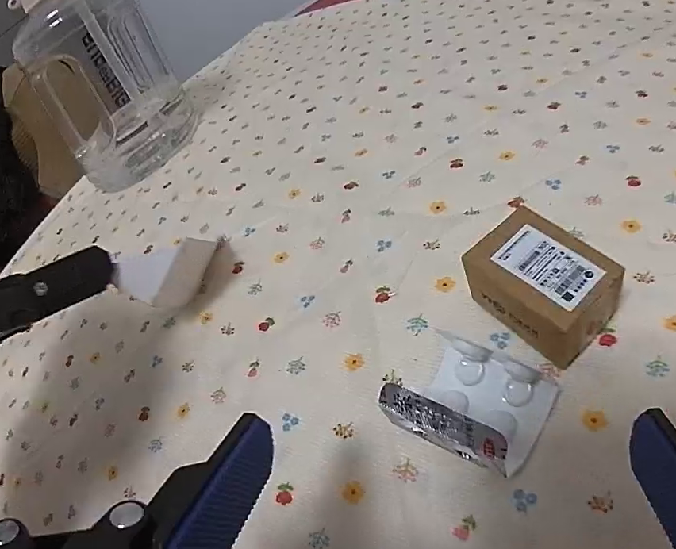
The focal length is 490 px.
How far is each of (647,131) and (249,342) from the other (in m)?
0.223

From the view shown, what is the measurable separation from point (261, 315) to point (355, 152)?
12.0cm

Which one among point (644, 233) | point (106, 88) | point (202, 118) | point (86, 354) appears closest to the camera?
point (644, 233)

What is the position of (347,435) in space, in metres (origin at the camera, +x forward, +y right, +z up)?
(0.163, 0.002, -0.055)

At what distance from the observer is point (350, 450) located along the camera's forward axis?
0.520 ft

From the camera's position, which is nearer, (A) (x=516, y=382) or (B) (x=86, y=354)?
(A) (x=516, y=382)

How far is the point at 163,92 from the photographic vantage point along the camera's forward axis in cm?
38.5

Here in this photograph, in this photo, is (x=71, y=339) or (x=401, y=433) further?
(x=71, y=339)

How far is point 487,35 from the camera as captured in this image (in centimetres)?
34.7

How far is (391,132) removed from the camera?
0.939ft

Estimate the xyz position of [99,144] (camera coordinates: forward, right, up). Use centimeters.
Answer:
(37.6, -21.1, 10.8)

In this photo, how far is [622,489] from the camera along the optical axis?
112 millimetres

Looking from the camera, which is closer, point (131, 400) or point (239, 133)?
point (131, 400)

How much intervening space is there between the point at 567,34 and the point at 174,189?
1.051 ft

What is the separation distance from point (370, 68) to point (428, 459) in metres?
0.314

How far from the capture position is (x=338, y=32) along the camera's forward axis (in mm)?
476

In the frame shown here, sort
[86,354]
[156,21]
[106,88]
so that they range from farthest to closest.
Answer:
[156,21] > [106,88] > [86,354]

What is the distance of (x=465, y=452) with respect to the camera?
0.126m

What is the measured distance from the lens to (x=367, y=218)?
0.235m

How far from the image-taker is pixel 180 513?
0.079m

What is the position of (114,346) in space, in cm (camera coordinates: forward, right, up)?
(25.1, -12.7, -3.8)

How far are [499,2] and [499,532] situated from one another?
17.56 inches

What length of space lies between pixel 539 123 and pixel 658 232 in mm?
102
